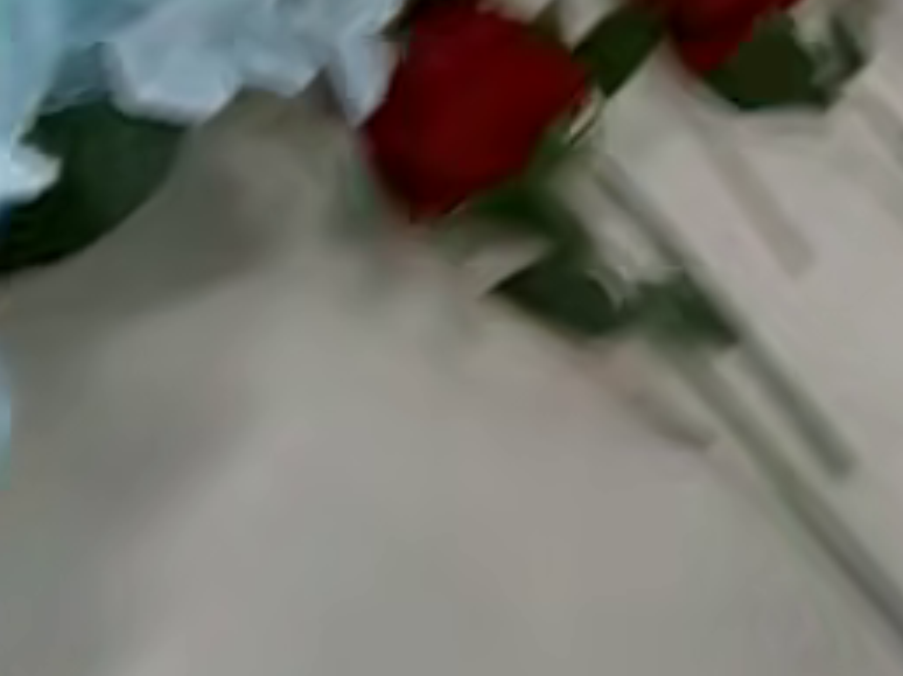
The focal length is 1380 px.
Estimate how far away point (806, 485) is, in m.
0.530
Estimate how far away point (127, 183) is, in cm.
39.5
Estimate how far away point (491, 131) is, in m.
0.477
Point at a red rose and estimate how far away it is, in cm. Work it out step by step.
Pixel: (463, 106)
Endpoints: (386, 188), (529, 29)
Span in the image = sqrt((529 - 386)**2 + (188 - 29)**2) = 214 px
Actual span ~ 7.7 cm
Distance = focal length * actual span / span in the image = 1380 * 7.7 / 214 = 49.7 cm
